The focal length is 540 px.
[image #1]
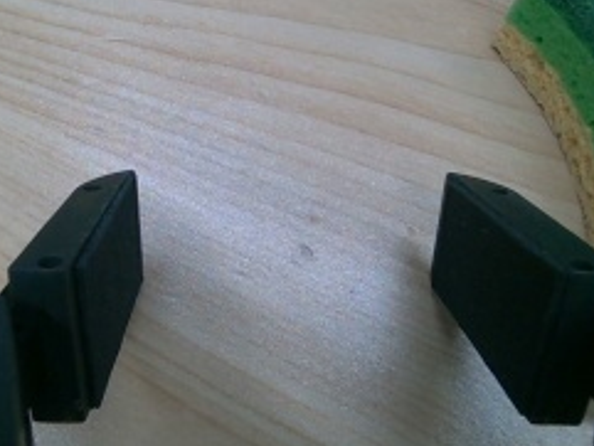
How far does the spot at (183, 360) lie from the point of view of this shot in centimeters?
Relative to the camera, the spot at (183, 360) sits at a depth of 9.9 centimeters.

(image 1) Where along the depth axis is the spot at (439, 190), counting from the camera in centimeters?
The picture puts the spot at (439, 190) at a depth of 12.0 centimeters.

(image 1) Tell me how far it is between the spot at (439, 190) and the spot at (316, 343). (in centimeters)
distance from the spot at (439, 190) to the spot at (316, 343) is roughly 4.4 centimeters

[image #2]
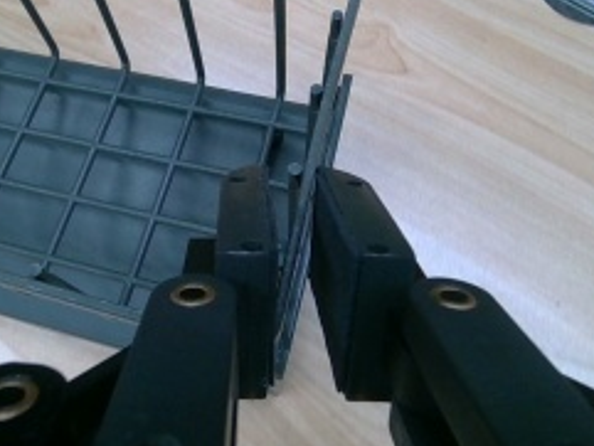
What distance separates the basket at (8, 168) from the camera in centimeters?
In this image, the depth of the basket at (8, 168) is roughly 18.5 centimeters.

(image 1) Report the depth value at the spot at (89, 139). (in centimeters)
The depth at the spot at (89, 139) is 11.7 centimeters.

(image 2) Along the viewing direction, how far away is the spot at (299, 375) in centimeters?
Seen from the camera, the spot at (299, 375) lies at a depth of 18.8 centimeters.

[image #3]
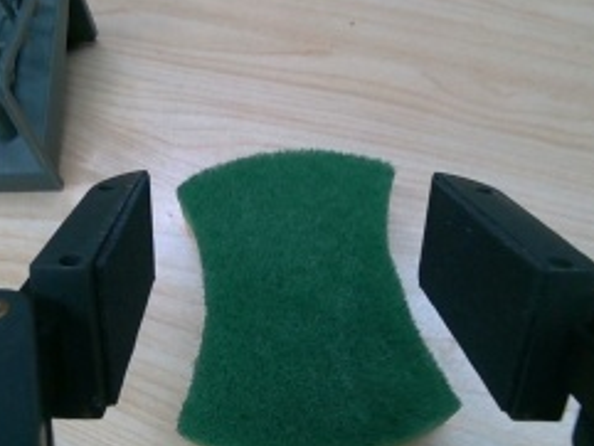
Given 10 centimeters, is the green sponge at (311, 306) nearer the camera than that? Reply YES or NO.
NO.

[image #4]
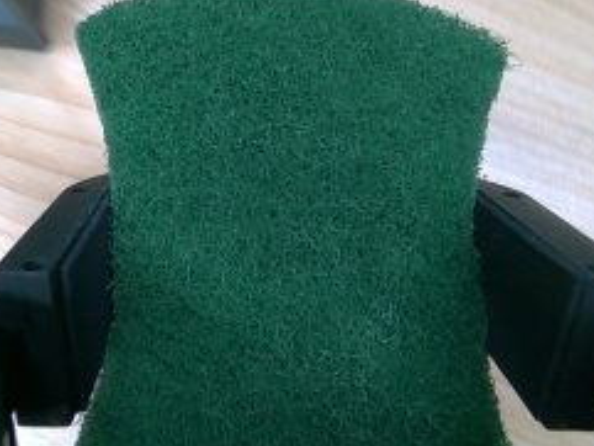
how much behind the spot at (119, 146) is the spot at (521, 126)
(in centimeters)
Relative to the spot at (119, 146), the spot at (521, 126) is further back by 8.4 centimeters.

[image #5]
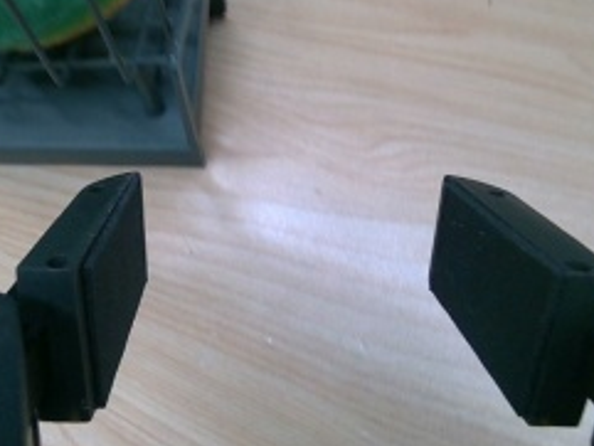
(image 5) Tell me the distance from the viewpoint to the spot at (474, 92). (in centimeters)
In camera coordinates, the spot at (474, 92) has a depth of 23.8 centimeters.

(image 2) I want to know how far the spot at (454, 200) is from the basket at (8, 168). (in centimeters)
The estimated distance from the basket at (8, 168) to the spot at (454, 200) is 16.7 centimeters.

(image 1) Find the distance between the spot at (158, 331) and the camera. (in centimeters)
The distance from the camera to the spot at (158, 331) comes out to 10.1 centimeters.

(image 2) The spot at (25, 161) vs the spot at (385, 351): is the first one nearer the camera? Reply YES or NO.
NO.

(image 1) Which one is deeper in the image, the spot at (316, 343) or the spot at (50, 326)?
In terms of distance to the camera, between the spot at (50, 326) and the spot at (316, 343) the larger belongs to the spot at (316, 343).

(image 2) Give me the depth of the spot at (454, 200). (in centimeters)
Looking through the camera, the spot at (454, 200) is about 21.2 centimeters away.

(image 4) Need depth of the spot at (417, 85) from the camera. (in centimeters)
Looking through the camera, the spot at (417, 85) is about 8.3 centimeters away.

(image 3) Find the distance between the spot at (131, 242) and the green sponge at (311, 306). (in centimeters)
The spot at (131, 242) and the green sponge at (311, 306) are 8.1 centimeters apart.

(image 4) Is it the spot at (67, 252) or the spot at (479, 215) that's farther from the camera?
Checking the spot at (67, 252) against the spot at (479, 215), the farther from the camera turns out to be the spot at (479, 215).

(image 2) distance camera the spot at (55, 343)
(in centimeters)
The depth of the spot at (55, 343) is 18.9 centimeters.

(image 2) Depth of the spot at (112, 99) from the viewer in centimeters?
The distance from the camera to the spot at (112, 99) comes out to 18.9 centimeters.

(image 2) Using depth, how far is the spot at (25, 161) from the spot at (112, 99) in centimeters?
As the crow flies, the spot at (25, 161) to the spot at (112, 99) is 3.9 centimeters.

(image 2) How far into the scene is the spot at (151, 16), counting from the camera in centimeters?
The depth of the spot at (151, 16) is 24.1 centimeters.

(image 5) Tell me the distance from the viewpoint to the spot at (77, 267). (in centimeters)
The range from the camera to the spot at (77, 267) is 6.9 centimeters.

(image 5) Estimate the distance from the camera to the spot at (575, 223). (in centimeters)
The depth at the spot at (575, 223) is 21.1 centimeters.

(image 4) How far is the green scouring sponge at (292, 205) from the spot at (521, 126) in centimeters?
The Euclidean distance from the green scouring sponge at (292, 205) to the spot at (521, 126) measures 11.2 centimeters.

